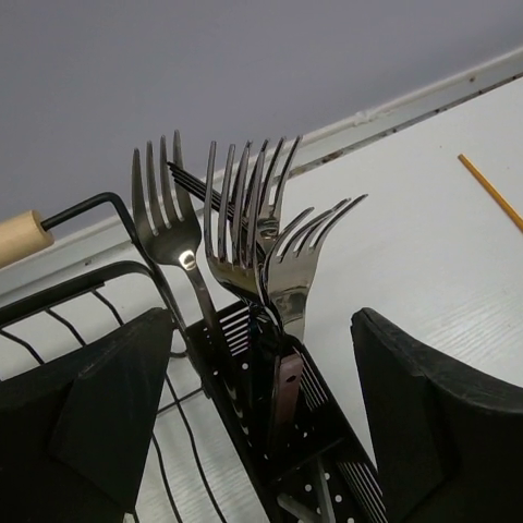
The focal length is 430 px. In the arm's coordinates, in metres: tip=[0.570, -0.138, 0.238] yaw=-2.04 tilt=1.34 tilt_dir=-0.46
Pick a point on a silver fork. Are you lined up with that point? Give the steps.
Silver fork: at (290, 266)
Where the gripper would land if it went straight down: (269, 354)
Gap right in the image ≈ 0.011 m
Gap up in the image ≈ 0.023 m
Image right, in the arm's axes = (cos(yaw), sin(yaw)) = (cos(-2.04), sin(-2.04)) = (-0.452, -0.892)
Image up, in the arm's axes = (-sin(yaw), cos(yaw)) = (0.892, -0.452)
Move = gap right × image right + gap up × image up = 0.011 × (-0.452, -0.892) + 0.023 × (0.892, -0.452) = (0.016, -0.020) m
Target = tip + move = (0.570, -0.138) + (0.016, -0.020) = (0.586, -0.158) m
Distance to move = √(0.016² + (-0.020)²) = 0.026 m
Lined up (within 0.02 m)? 0.026 ≥ 0.02, so no
